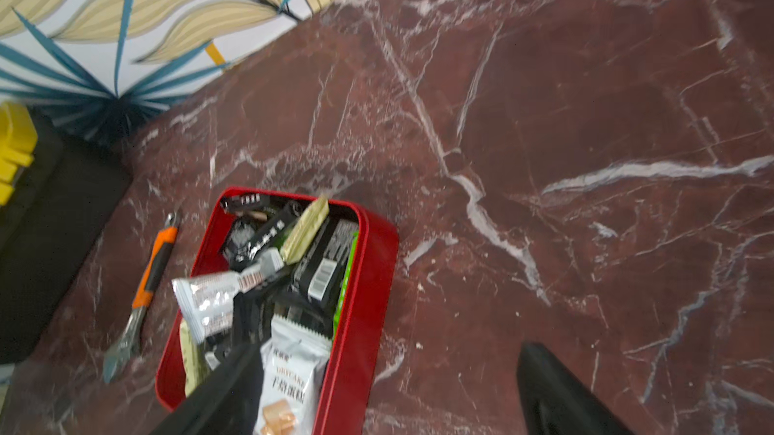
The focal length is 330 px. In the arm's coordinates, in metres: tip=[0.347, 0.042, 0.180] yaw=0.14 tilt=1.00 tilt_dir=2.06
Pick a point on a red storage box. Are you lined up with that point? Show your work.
Red storage box: pixel (351, 366)
Going straight down, the gripper lands at: (500, 350)
Offset right in the image ~ -0.099 m
Offset up in the image ~ -0.011 m
Image right, in the arm's axes = (cos(yaw), sin(yaw)) = (cos(0.14), sin(0.14)) = (0.990, 0.140)
Image up, in the arm's axes = (-sin(yaw), cos(yaw)) = (-0.140, 0.990)
Move = offset right * image right + offset up * image up = -0.099 * (0.990, 0.140) + (-0.011) * (-0.140, 0.990) = (-0.096, -0.025) m
Target = tip + move = (0.347, 0.042) + (-0.096, -0.025) = (0.251, 0.017) m
Length of the move = sqrt((-0.096)**2 + (-0.025)**2) = 0.099 m
Lined up (within 0.02 m)? 0.099 >= 0.02, so no
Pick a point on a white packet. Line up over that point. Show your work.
White packet: pixel (296, 358)
Going straight down, the gripper lands at: (500, 350)
Offset right in the image ~ -0.130 m
Offset up in the image ~ -0.007 m
Image right, in the arm's axes = (cos(yaw), sin(yaw)) = (cos(0.14), sin(0.14)) = (0.990, 0.140)
Image up, in the arm's axes = (-sin(yaw), cos(yaw)) = (-0.140, 0.990)
Move = offset right * image right + offset up * image up = -0.130 * (0.990, 0.140) + (-0.007) * (-0.140, 0.990) = (-0.128, -0.025) m
Target = tip + move = (0.347, 0.042) + (-0.128, -0.025) = (0.219, 0.017) m
Length of the move = sqrt((-0.128)**2 + (-0.025)**2) = 0.130 m
Lined up before moving (within 0.02 m)? 0.130 >= 0.02, so no
